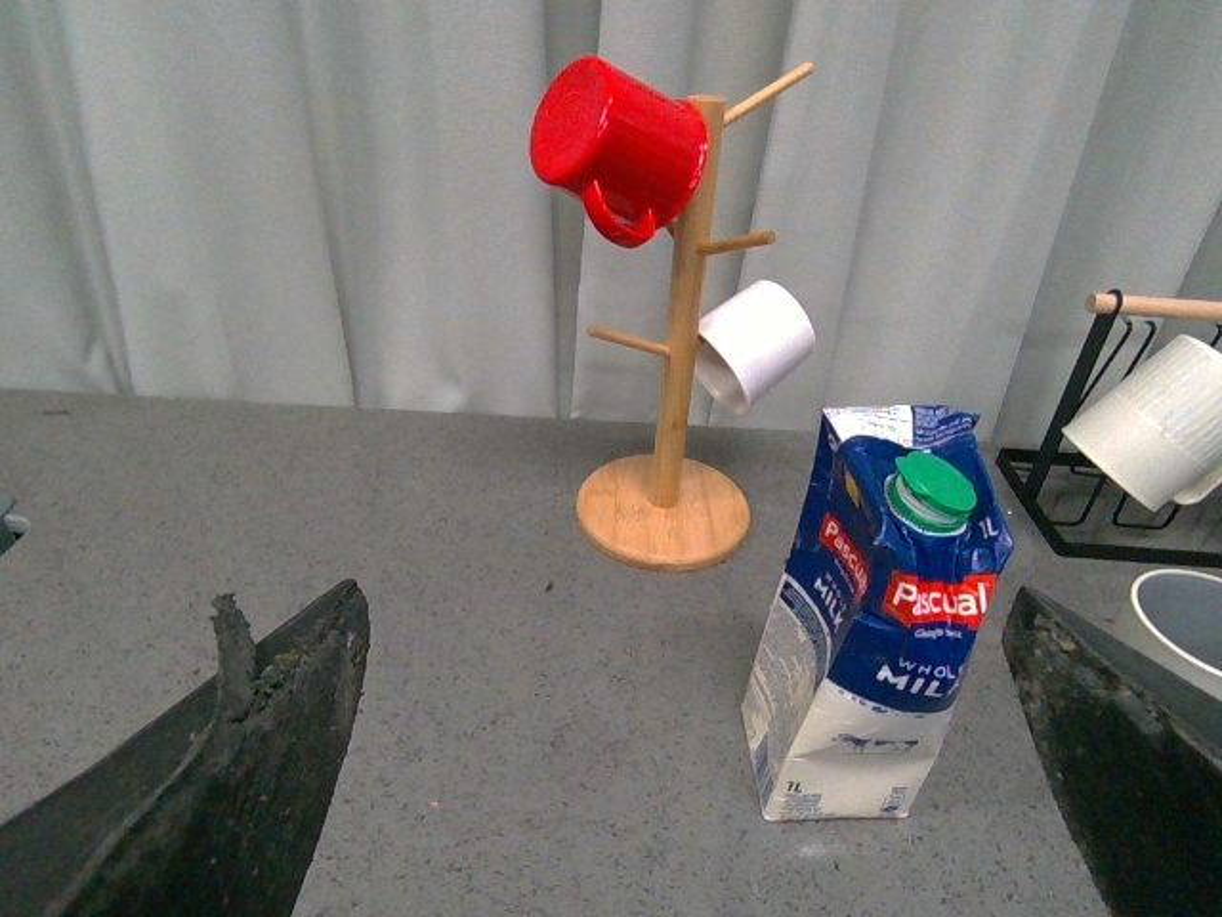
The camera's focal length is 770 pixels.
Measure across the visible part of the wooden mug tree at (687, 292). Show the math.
True size ≈ 29.6 cm
Edges: (649, 568), (714, 97)
Size in pixels = √((714 - 649)² + (568 - 97)²) = 475 px
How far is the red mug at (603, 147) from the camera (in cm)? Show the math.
True size ≈ 9.3 cm
Edges: (537, 114), (692, 192)
Size in pixels = √((692 - 537)² + (192 - 114)²) = 174 px
Distance from the camera = focal length × true size / size in pixels = 770 × 9.3 / 174 = 41.2 cm
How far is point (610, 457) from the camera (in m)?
0.65
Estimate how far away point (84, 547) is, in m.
0.52
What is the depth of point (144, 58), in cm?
54.1
